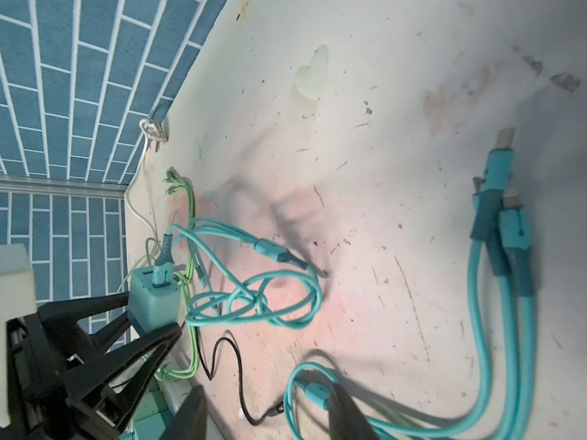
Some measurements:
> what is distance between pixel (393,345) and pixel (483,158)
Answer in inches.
3.7 inches
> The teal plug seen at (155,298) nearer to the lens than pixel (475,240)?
Nope
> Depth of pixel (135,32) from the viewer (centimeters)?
35.4 centimeters
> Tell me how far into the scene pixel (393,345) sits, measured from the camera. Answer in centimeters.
15.5 centimeters
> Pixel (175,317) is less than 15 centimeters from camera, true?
Nope
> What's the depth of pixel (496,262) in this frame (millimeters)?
120 millimeters
